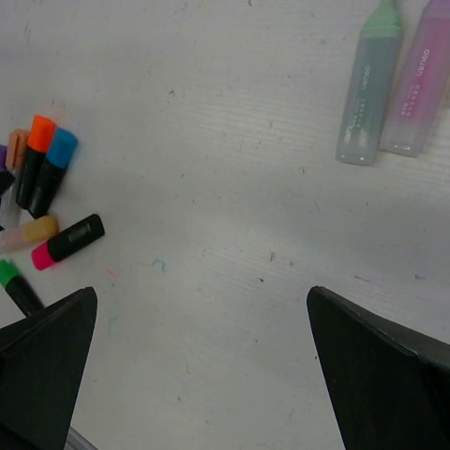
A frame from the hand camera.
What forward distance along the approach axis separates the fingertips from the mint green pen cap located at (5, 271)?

0.162 m

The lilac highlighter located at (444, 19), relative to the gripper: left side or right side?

right

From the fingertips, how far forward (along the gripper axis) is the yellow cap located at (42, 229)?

0.170 m

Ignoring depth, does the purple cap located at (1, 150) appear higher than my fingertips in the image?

yes

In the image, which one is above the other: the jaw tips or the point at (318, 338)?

the jaw tips

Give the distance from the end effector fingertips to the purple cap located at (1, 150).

0.378 m

